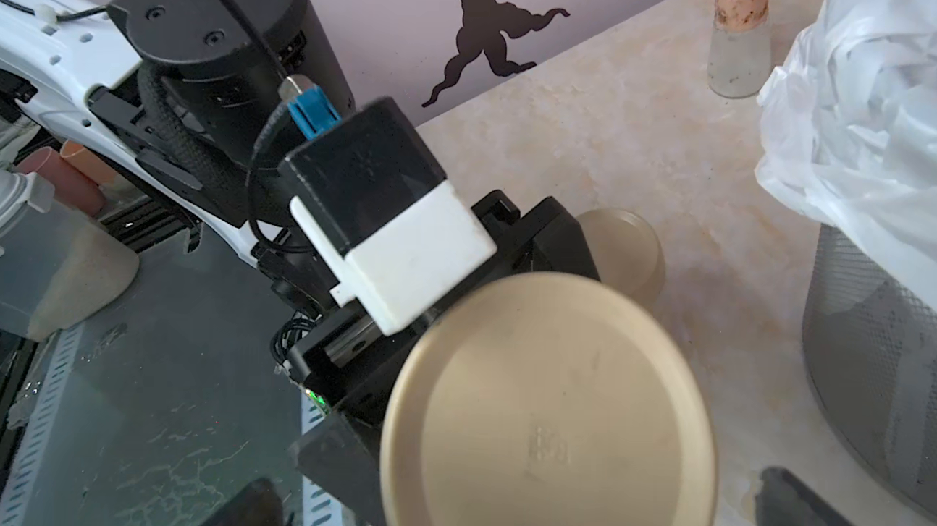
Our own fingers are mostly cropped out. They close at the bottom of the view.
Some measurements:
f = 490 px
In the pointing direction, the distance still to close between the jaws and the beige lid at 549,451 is 2 cm.
